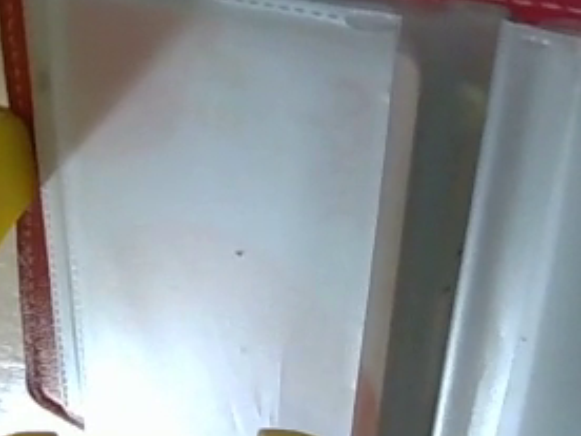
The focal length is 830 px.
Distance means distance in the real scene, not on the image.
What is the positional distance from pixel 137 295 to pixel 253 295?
0.083 ft

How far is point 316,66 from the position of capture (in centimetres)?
10.3

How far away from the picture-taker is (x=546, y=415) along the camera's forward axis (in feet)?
0.36

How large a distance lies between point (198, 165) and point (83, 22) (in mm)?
28

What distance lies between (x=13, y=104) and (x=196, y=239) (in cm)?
4.2

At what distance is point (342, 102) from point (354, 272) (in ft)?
0.08

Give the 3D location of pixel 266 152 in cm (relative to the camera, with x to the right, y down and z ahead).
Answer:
(-0.3, -0.9, 11.3)

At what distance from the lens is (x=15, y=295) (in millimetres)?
168

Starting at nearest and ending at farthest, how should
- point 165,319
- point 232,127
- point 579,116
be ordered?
point 579,116
point 232,127
point 165,319

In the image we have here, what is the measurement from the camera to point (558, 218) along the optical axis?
0.10 m

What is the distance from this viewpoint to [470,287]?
105 mm

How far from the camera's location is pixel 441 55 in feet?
0.32

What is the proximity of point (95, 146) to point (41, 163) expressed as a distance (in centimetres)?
1.5

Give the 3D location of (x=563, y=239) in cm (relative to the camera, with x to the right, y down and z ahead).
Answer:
(3.0, 0.2, 9.8)

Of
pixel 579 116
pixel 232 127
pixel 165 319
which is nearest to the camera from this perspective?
pixel 579 116

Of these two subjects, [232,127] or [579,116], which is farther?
[232,127]

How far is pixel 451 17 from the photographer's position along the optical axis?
0.313 ft

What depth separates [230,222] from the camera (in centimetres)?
12.2

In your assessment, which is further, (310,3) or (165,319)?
(165,319)

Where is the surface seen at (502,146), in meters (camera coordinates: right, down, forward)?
(0.023, -0.008, 0.096)

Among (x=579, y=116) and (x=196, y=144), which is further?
(x=196, y=144)

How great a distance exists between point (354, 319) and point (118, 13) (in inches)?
2.15

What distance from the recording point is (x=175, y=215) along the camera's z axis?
0.13 metres
